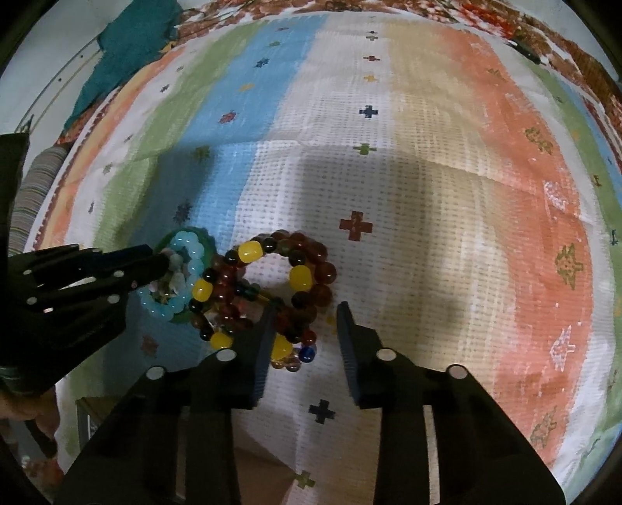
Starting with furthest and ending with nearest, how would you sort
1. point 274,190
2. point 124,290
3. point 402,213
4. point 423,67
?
1. point 423,67
2. point 274,190
3. point 402,213
4. point 124,290

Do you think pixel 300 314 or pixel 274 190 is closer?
pixel 300 314

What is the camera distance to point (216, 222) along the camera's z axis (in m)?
0.167

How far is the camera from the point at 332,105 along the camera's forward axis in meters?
0.184

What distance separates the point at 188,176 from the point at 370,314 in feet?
0.618

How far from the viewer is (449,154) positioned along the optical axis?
149mm

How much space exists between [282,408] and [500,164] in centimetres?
24.2

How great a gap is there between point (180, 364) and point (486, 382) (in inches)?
8.22

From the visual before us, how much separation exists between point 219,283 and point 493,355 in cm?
18.0

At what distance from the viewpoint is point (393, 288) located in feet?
0.430

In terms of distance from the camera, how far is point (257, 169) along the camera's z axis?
17.3 cm

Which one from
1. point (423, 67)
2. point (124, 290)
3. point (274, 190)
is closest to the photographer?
point (124, 290)

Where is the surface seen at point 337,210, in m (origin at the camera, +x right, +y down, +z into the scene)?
(0.017, -0.027, 0.150)

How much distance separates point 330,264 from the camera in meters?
0.138

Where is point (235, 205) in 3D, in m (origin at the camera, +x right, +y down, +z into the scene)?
(-0.055, -0.035, 0.167)

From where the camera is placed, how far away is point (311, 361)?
0.128 metres

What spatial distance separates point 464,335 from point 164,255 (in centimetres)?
20.7

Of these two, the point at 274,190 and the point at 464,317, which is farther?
the point at 274,190

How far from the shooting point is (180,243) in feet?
0.526

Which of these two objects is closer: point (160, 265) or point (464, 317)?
point (464, 317)

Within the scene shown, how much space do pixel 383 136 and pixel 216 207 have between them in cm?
14.0

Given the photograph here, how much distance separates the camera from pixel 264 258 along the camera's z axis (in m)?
0.151

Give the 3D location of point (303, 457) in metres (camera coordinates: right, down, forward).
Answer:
(-0.004, 0.127, 0.109)
